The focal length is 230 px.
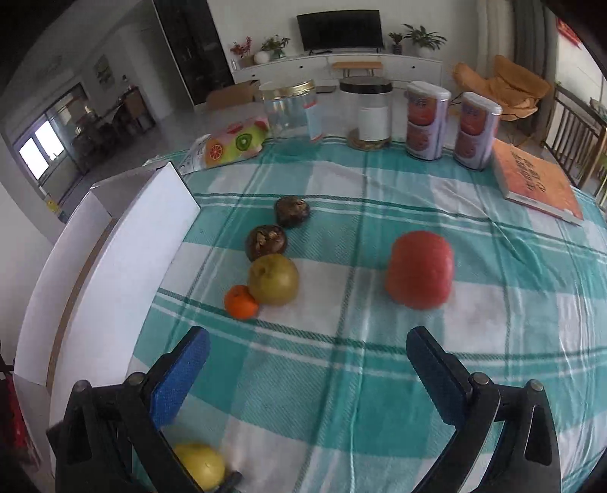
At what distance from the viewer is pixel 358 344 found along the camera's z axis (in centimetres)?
19.3

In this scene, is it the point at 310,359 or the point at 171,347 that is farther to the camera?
the point at 171,347

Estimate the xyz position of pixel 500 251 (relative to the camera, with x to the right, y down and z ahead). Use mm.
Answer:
(232, -12, 210)

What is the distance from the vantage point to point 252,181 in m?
0.351

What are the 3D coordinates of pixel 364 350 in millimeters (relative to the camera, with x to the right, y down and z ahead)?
(49, 78, 189)

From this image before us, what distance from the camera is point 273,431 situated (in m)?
0.161

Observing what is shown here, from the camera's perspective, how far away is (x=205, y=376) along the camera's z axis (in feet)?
0.649

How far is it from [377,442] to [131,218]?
1.104ft

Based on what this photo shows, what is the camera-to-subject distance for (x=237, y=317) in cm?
21.8

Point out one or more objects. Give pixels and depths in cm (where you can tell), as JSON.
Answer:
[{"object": "orange book", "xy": [535, 186]}, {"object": "white board", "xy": [114, 273], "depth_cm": 19.7}]

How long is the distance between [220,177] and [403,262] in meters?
0.342

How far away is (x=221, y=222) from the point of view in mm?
311

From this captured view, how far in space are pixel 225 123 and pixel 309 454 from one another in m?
2.488

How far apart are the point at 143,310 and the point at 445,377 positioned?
31.7 centimetres

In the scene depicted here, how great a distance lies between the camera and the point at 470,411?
0.048 m

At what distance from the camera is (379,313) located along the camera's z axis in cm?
20.5

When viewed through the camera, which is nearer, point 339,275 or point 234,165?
point 339,275

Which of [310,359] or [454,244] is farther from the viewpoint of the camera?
[454,244]
